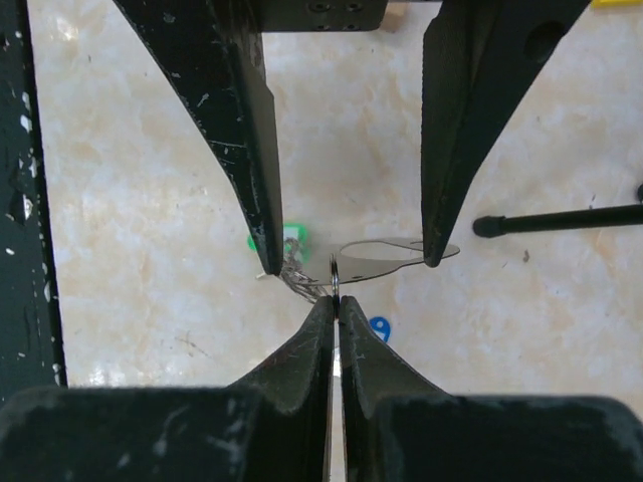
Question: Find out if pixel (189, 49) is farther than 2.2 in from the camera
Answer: Yes

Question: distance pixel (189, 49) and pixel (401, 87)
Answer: 11.6 in

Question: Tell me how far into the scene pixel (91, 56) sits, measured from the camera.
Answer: 13.2 in

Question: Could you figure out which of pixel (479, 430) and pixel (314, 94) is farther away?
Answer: Pixel (314, 94)

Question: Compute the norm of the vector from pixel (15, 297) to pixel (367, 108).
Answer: 12.0 in

